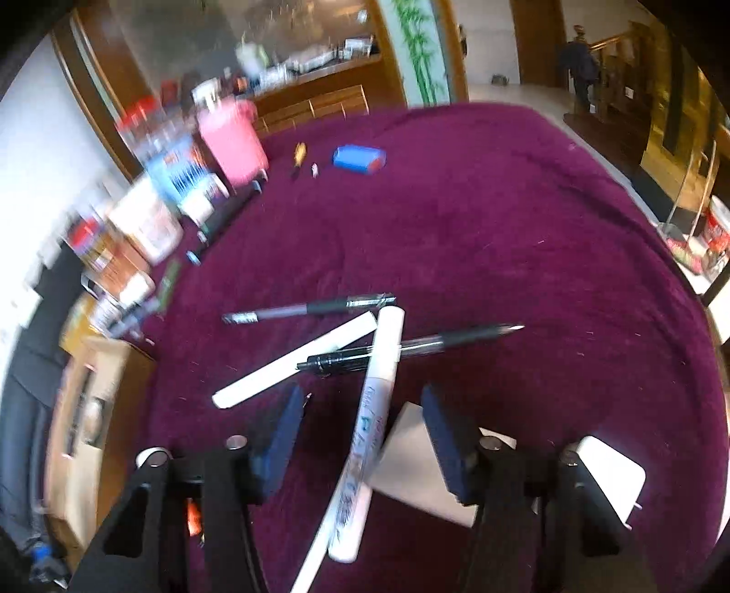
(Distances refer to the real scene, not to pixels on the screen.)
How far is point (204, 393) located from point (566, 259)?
12.30 inches

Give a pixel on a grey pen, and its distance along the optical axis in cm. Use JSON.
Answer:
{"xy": [310, 310], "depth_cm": 20.7}

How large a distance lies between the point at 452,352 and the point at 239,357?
159 mm

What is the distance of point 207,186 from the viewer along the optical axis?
0.37 metres

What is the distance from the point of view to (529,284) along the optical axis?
176mm

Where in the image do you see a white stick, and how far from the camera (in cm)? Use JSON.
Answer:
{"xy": [291, 366], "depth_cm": 18.2}

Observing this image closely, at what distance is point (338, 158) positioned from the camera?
0.33m

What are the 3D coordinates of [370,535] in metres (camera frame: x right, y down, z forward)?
(0.005, 0.120, 0.117)

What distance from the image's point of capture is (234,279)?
10.37 inches

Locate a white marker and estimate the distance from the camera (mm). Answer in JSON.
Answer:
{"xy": [372, 411], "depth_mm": 135}

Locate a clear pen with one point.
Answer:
(424, 345)

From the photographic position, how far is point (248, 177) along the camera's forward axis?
39.8cm

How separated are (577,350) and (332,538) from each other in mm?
184

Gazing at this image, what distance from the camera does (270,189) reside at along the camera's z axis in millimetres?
361

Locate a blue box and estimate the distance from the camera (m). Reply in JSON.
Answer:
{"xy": [359, 158], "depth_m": 0.316}

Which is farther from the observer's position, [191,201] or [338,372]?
[191,201]

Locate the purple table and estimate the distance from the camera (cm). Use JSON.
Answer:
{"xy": [524, 237], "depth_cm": 20.0}

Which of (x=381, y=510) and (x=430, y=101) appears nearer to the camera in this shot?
(x=381, y=510)

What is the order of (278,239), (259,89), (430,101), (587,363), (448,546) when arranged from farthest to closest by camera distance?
(430,101)
(259,89)
(278,239)
(587,363)
(448,546)

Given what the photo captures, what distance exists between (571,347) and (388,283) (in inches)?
5.56

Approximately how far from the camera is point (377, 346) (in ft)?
0.51

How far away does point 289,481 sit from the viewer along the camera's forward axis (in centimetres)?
14.5

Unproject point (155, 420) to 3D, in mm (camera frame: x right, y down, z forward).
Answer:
(-188, 98, 193)
